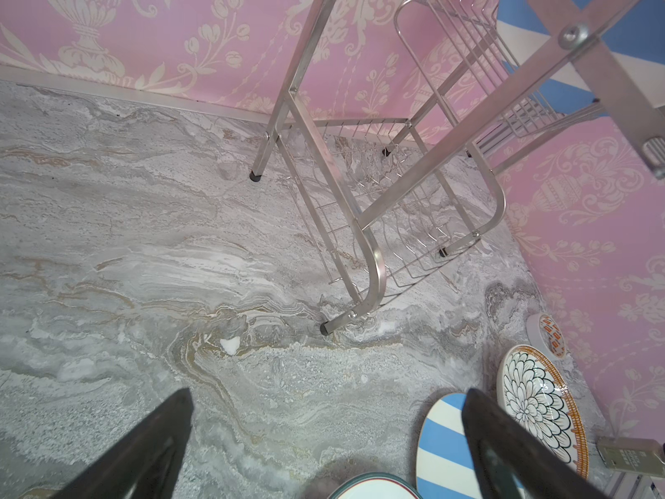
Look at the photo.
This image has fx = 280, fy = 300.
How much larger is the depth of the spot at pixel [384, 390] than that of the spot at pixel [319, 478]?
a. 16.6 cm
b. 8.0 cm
b
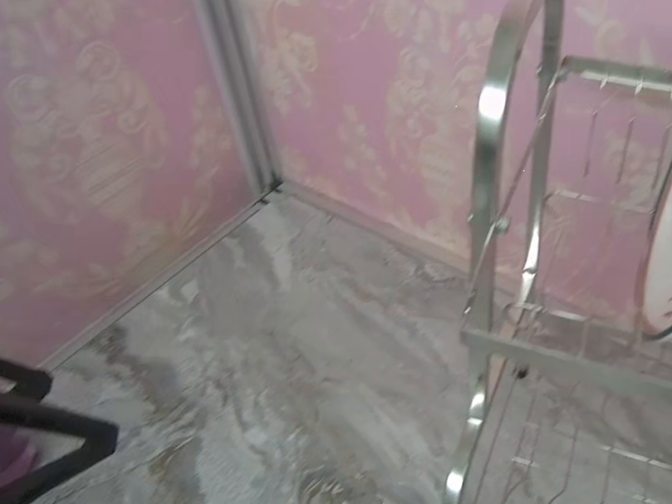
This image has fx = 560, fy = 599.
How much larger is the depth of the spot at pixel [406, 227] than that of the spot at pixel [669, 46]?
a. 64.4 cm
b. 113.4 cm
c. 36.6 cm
c
